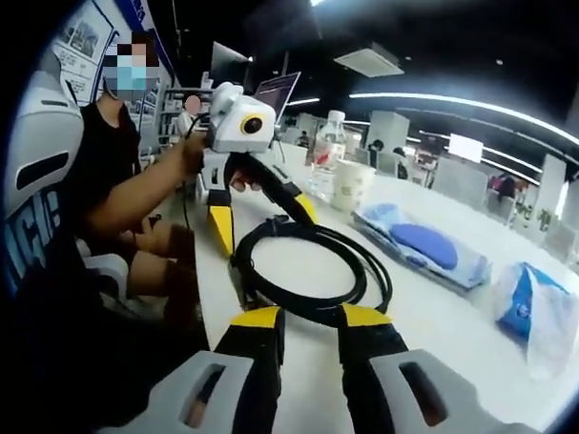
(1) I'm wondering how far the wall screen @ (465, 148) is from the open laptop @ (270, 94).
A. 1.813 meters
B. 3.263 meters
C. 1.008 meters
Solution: B. 3.263 meters
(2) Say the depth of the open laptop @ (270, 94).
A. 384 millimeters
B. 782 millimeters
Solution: B. 782 millimeters
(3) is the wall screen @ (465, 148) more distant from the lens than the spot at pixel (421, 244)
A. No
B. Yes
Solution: B. Yes
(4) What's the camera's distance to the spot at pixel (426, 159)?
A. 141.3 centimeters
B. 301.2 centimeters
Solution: B. 301.2 centimeters
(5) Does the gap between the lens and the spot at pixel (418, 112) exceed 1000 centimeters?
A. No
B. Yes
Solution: A. No
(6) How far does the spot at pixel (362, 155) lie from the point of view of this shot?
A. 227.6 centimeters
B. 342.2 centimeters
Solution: B. 342.2 centimeters
